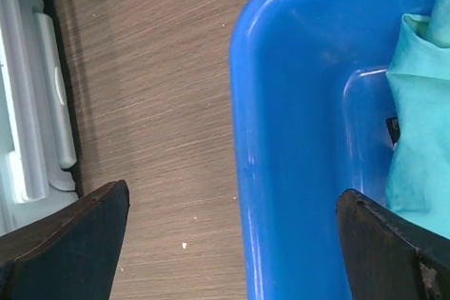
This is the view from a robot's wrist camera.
Input: What's the approach-axis offset to the blue plastic tub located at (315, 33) from the fingertips? (in cm) Leave out the unit.
Output: 12.6
Input: If the gripper were to line up with the blue plastic tub, would it shift left or right?
Output: right
